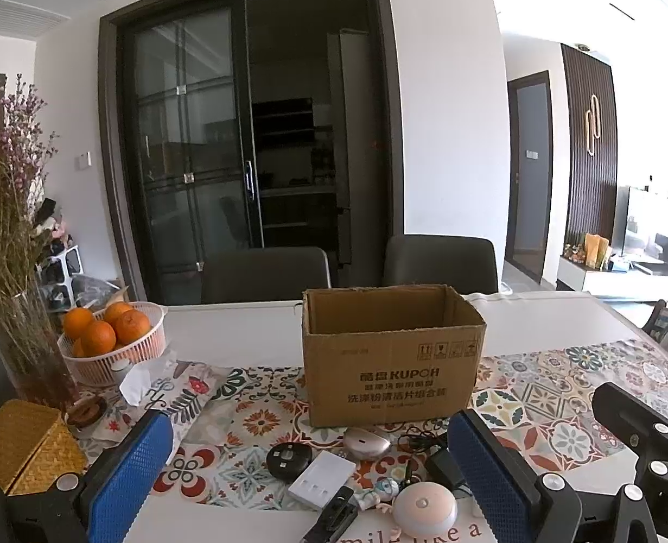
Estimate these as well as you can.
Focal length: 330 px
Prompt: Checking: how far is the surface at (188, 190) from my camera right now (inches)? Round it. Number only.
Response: 65

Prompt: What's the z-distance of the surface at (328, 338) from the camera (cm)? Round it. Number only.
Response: 38

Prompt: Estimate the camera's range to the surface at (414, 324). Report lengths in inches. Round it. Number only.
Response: 21

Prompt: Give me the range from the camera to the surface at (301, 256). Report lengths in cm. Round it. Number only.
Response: 91

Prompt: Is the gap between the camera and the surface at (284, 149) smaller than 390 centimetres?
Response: yep

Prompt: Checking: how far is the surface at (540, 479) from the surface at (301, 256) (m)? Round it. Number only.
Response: 0.86

